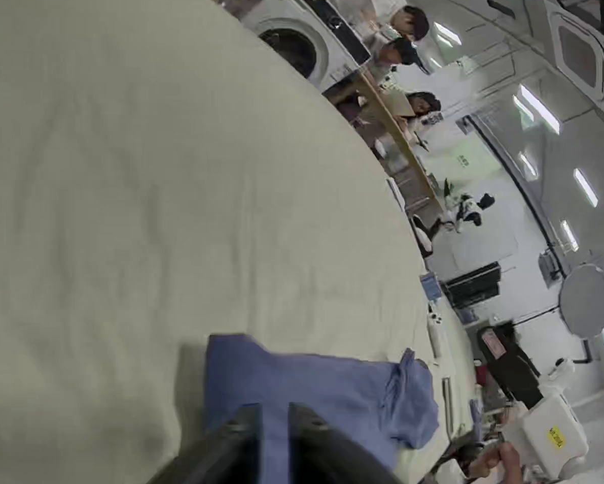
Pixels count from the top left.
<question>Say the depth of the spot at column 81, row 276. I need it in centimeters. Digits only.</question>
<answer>11.9</answer>
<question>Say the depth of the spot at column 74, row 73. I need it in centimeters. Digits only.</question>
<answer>15.8</answer>
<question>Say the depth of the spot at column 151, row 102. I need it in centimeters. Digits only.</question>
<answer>22.0</answer>
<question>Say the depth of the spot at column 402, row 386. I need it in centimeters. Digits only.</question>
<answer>33.0</answer>
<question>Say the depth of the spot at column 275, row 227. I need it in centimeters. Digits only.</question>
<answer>29.3</answer>
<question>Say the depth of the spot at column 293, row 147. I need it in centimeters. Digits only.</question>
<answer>44.7</answer>
